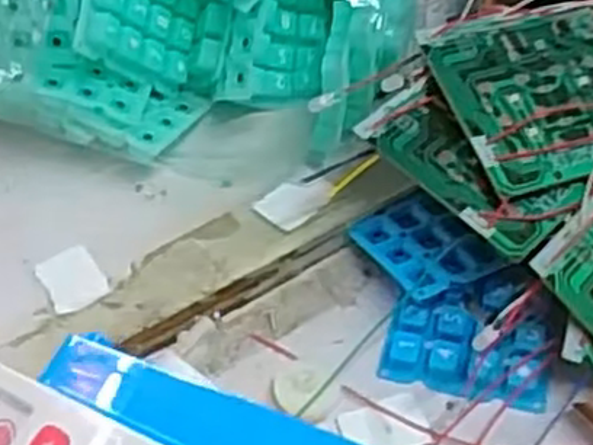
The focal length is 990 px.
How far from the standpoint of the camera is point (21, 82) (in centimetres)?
38.2

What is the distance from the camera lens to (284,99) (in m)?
0.423

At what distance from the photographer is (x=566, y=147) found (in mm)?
342

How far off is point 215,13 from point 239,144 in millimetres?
56

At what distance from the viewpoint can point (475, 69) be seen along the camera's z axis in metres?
0.356

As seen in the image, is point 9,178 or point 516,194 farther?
point 9,178

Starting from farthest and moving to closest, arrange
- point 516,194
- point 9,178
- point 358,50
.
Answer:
point 9,178
point 358,50
point 516,194

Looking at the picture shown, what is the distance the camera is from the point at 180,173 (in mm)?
402

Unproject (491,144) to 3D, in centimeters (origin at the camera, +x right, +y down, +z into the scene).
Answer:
(6.7, -2.7, 33.9)

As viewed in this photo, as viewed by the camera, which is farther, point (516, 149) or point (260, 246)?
point (260, 246)

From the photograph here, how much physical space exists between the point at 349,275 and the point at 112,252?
0.092 m

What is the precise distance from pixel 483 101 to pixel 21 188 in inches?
7.46

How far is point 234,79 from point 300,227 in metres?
0.066

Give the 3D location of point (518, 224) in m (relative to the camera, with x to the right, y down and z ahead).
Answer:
(0.074, 0.001, 0.328)

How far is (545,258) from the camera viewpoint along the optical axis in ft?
1.071

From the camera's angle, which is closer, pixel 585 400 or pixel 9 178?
pixel 585 400

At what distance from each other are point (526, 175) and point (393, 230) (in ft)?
0.202

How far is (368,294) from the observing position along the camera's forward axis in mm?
375

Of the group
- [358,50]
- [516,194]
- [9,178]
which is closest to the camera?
[516,194]

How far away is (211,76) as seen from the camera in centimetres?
40.7

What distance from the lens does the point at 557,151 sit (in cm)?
34.1

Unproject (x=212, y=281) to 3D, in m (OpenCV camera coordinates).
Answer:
(-0.031, 0.022, 0.369)

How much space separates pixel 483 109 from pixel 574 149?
3.4cm
